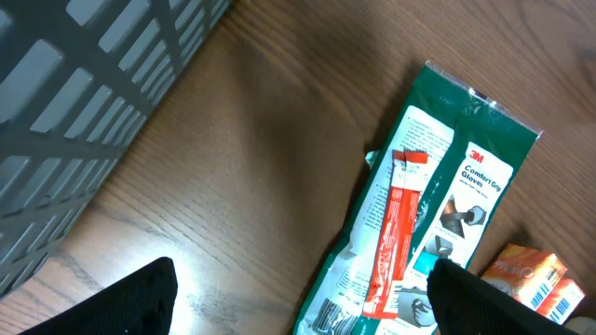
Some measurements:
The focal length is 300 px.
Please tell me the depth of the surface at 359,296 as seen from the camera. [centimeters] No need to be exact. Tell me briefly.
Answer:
Around 27 cm.
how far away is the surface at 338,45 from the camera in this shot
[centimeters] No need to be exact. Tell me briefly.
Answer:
About 30 cm.
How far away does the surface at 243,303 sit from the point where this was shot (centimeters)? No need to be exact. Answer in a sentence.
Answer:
The depth is 27 cm.
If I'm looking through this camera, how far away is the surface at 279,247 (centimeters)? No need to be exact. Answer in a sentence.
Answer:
It's about 28 cm away.
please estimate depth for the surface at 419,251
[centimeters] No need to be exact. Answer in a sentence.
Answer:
I'd say 28 cm.
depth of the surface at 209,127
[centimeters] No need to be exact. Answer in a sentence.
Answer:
The camera is 27 cm from the surface at 209,127.
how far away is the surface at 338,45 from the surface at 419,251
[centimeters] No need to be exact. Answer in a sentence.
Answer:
I get 21 cm.
